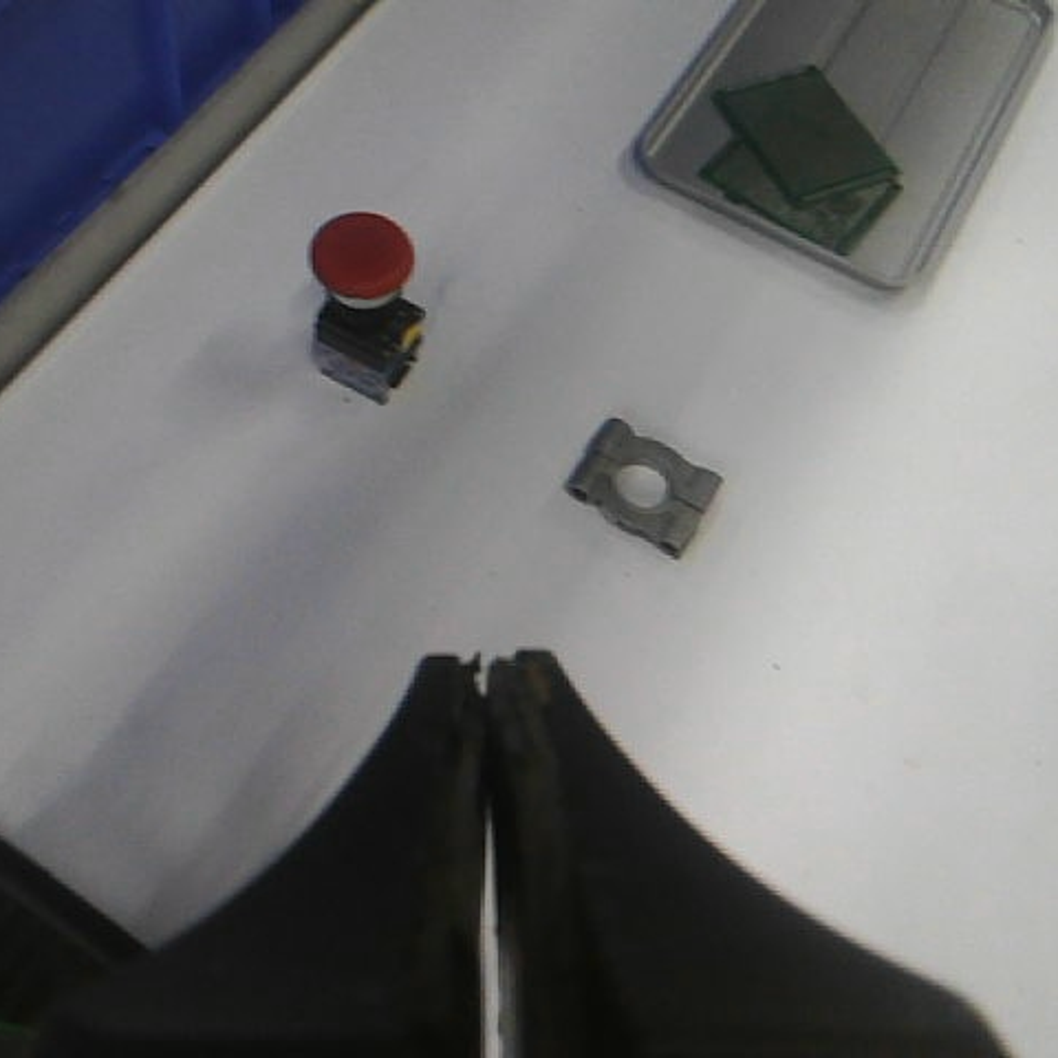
Which one is less deep in the scene, the grey clamp block or the tray?
a: the tray
b: the grey clamp block
b
Checking: how far is the red push-button from my camera right now?
a: 1.772 m
b: 0.648 m
c: 1.071 m
d: 0.391 m
d
Looking at the picture, what's the actual width of the grey clamp block?
a: 0.053 m
b: 0.026 m
c: 0.111 m
a
